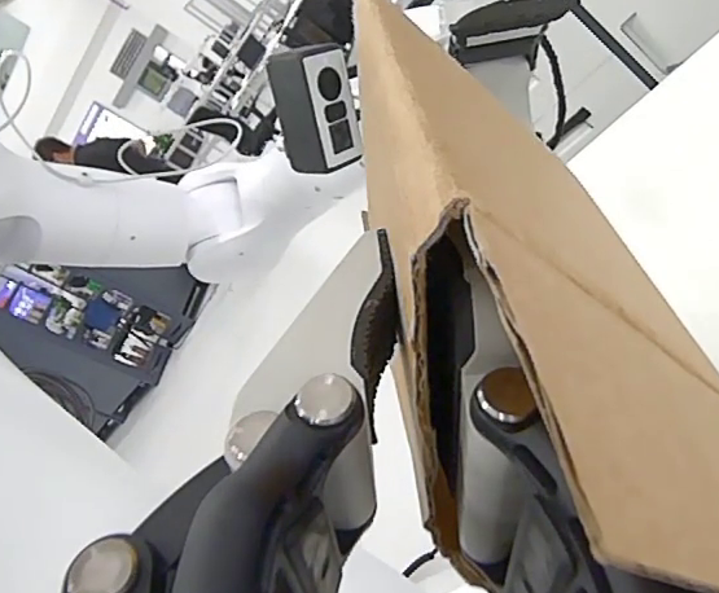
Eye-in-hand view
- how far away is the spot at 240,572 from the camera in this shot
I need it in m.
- Roughly 0.069 metres.
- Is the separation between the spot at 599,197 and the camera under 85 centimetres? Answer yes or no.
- Yes.
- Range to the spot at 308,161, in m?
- Roughly 0.347 metres.
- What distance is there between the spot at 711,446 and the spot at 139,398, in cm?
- Roughly 543.8 centimetres.
